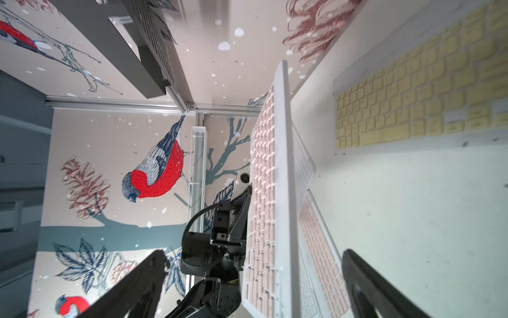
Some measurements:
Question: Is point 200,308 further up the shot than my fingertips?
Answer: No

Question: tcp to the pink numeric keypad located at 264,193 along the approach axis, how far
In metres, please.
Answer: 0.089 m

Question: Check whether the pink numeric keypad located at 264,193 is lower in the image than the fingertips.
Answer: No

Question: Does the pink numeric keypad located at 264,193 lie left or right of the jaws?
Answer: Right

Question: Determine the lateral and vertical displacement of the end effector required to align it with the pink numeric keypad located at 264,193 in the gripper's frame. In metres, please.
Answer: Right: 0.011 m, down: 0.027 m

